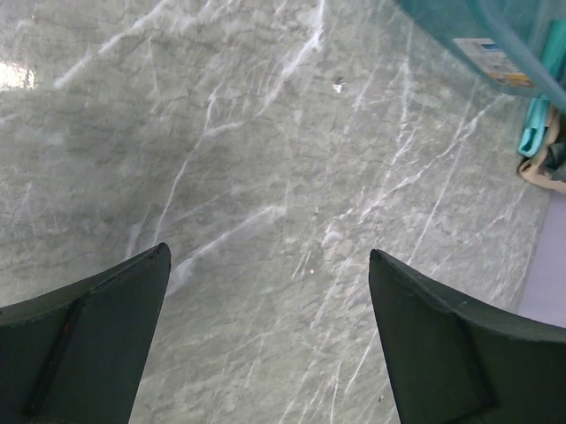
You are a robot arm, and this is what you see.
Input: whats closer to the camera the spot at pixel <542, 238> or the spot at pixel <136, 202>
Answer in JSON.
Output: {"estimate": "spot at pixel <136, 202>"}
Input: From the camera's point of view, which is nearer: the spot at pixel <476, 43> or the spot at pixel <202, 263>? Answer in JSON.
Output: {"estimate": "spot at pixel <202, 263>"}
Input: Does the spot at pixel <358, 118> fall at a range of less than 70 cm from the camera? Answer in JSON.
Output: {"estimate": true}
